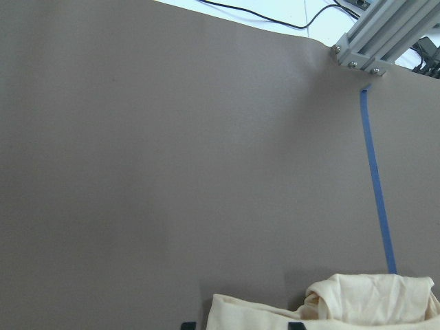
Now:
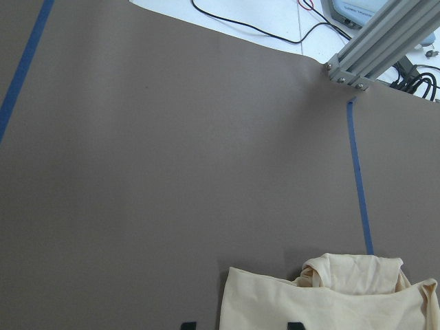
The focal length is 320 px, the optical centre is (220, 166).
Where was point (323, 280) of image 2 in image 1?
[331, 309]
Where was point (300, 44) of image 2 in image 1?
[306, 29]
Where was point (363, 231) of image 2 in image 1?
[383, 245]
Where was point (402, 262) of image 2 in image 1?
[433, 283]
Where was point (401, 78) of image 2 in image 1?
[424, 63]
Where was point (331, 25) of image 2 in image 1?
[342, 7]
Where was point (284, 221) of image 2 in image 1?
[284, 236]
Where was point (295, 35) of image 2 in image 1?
[300, 19]
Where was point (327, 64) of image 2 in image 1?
[335, 47]
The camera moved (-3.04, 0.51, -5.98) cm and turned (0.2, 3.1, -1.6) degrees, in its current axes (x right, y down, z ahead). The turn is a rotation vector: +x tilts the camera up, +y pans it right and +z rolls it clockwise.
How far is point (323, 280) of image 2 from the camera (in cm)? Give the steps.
Match in image 1: (331, 309)
Lens distortion: small
Corrected for the turn = (331, 309) rotated by (-0.2, -3.1, 1.6) degrees = (308, 311)
Shift in y = 311 - 280 = 31 px
Pixels from centre = 311 - 166 = 145 px
Depth = (focal length * move down - pixels from centre * move ahead) / shift = (320 * 0.51 - 145 * (-5.98)) / 31 = (163.2 - (-867.1)) / 31 = 1030.3 / 31 = 33.2 cm
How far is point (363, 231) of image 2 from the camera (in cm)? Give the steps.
Match in image 1: (383, 245)
Lens distortion: small
Corrected for the turn = (383, 245) rotated by (-0.2, -3.1, 1.6) degrees = (360, 248)
Shift in y = 248 - 231 = 17 px
Pixels from centre = 248 - 166 = 82 px
Depth = (focal length * move down - pixels from centre * move ahead) / shift = (320 * 0.51 - 82 * (-5.98)) / 17 = (163.2 - (-490.36)) / 17 = 653.56 / 17 = 38.4 cm
